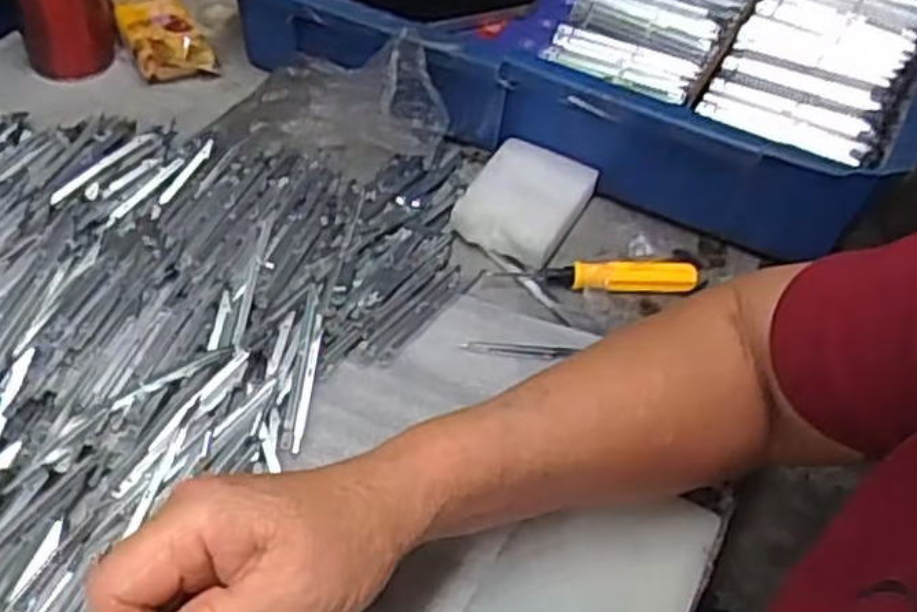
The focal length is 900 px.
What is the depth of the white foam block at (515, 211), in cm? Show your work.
Edges: (548, 150), (495, 256)
True size ≈ 7.0 cm
Size in the image = sqrt((548 - 495)^2 + (256 - 150)^2) = 119 px
Depth = focal length * true size / size in the image = 900 * 7.0 / 119 = 52.9 cm
